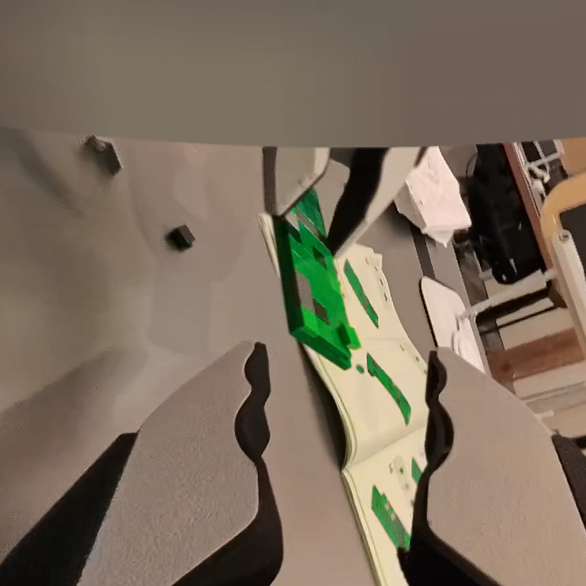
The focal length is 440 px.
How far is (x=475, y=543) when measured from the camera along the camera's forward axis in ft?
0.194

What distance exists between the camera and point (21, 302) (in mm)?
187

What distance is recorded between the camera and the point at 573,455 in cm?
7.5

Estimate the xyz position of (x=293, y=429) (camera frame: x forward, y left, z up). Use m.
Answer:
(0.265, -0.001, -0.088)

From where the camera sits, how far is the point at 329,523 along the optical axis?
25.1 cm

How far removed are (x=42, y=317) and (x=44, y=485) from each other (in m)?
0.066

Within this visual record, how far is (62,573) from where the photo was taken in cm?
6.2

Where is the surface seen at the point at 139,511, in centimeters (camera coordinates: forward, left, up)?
(7.1, 2.6, -3.7)

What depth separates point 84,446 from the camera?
175 millimetres

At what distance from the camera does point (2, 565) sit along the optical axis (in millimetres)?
64

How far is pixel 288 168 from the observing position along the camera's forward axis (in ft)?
0.525

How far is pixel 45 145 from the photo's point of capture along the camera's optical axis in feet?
0.757

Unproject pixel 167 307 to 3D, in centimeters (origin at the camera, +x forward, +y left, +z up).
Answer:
(23.8, 6.2, -1.1)

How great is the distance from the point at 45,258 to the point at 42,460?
85mm
